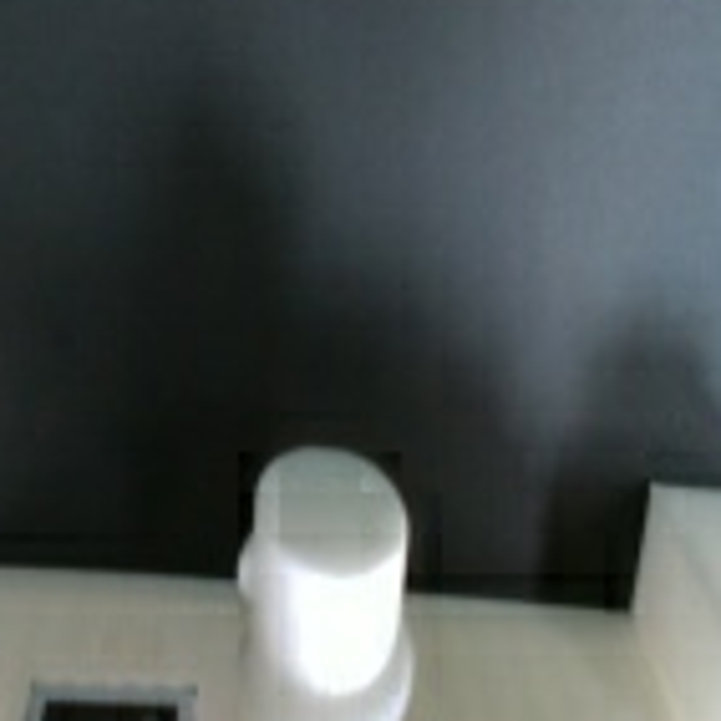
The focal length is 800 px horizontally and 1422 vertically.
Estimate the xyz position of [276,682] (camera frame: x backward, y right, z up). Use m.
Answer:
(-0.101, -0.011, -0.023)

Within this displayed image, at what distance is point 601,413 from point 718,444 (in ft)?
0.071

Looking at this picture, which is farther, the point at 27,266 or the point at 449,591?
the point at 449,591

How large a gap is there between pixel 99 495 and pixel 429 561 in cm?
5.8

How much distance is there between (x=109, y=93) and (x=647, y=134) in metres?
0.084

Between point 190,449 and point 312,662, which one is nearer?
point 312,662

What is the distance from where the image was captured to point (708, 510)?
14.3 cm

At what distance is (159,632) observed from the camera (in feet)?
0.420

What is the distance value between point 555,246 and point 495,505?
1.08 inches

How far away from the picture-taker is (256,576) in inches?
4.03

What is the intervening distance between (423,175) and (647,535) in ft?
0.182

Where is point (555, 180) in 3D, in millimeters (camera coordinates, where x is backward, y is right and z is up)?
(-132, 31, 16)

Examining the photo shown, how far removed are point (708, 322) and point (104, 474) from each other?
102mm

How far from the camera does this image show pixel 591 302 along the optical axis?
0.450 feet

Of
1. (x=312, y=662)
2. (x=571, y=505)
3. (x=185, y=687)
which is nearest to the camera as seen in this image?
(x=312, y=662)

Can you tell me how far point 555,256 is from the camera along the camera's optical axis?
0.441 feet

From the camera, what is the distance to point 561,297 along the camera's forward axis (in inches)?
5.36

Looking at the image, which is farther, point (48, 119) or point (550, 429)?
point (550, 429)

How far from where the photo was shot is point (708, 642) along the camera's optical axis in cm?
12.8

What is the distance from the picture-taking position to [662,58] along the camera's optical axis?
0.426 feet

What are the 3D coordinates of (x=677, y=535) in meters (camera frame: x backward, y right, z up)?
(-0.138, 0.052, -0.016)

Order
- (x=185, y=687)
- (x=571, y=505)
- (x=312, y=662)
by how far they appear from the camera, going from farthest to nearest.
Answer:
(x=571, y=505)
(x=185, y=687)
(x=312, y=662)

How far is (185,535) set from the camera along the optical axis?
0.136 metres
